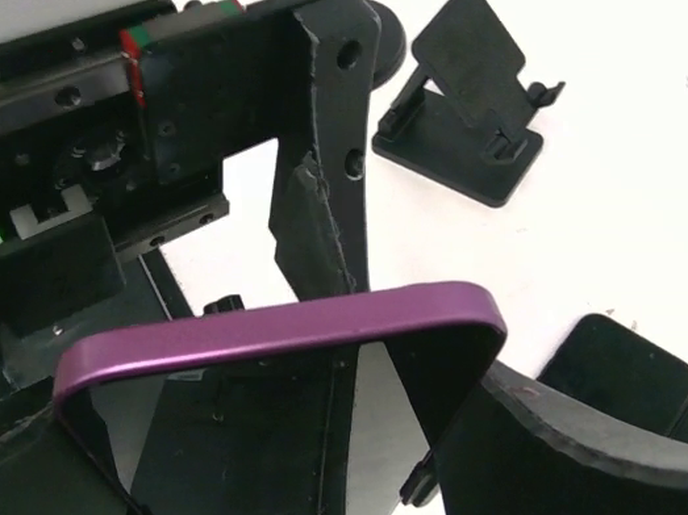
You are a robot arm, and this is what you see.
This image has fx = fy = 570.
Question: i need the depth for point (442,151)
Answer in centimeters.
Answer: That's 44.2cm.

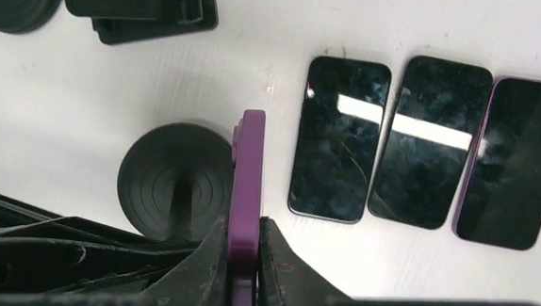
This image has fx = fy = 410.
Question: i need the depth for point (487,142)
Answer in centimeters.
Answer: That's 35.8cm.

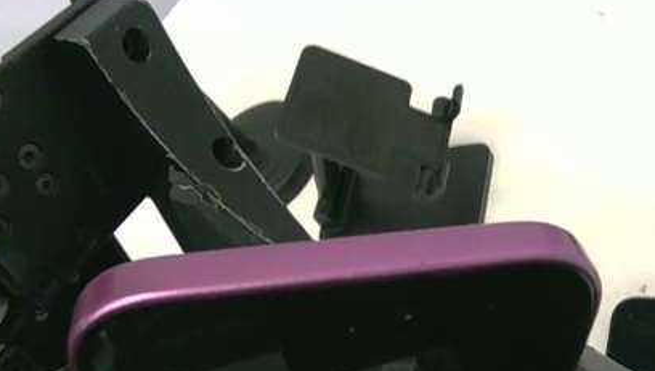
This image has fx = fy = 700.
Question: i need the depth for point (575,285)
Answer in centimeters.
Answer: That's 8.8cm.

